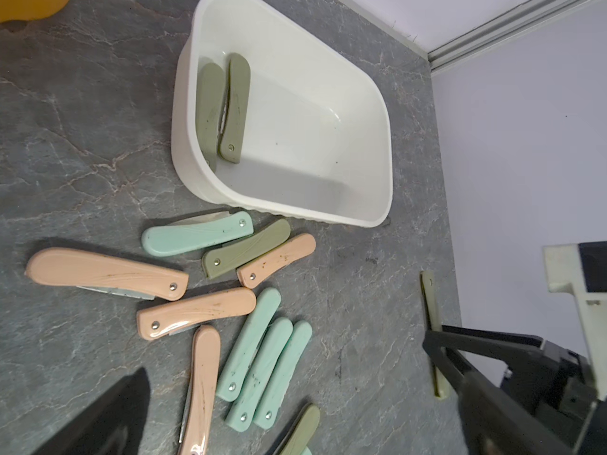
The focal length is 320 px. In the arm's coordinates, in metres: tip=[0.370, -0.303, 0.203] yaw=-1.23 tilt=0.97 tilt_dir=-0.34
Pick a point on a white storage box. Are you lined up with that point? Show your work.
White storage box: at (313, 168)
Spot straight below the gripper: (118, 335)
Offset right in the image ~ 0.190 m
Offset up in the image ~ 0.161 m
Image right, in the arm's axes = (cos(yaw), sin(yaw)) = (cos(-1.23), sin(-1.23)) = (0.334, -0.942)
Image up, in the arm's axes = (-sin(yaw), cos(yaw)) = (0.942, 0.334)
Move = offset right * image right + offset up * image up = 0.190 * (0.334, -0.942) + 0.161 * (0.942, 0.334) = (0.215, -0.125) m
Goal = tip + move = (0.370, -0.303) + (0.215, -0.125) = (0.585, -0.428) m
Distance to move = sqrt(0.215**2 + (-0.125)**2) = 0.249 m
Lined up (within 0.02 m)? 0.249 >= 0.02, so no
